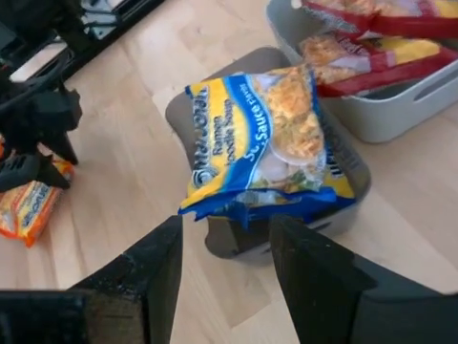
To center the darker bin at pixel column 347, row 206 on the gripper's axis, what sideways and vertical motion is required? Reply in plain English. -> To line the gripper up with the darker bin at pixel column 347, row 206 in its own frame, it should move 4 inches right and 2 inches down.
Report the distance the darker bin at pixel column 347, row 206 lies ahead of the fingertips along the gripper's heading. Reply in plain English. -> Along the gripper's pointing direction, the darker bin at pixel column 347, row 206 lies ahead of the fingertips by 4 inches.
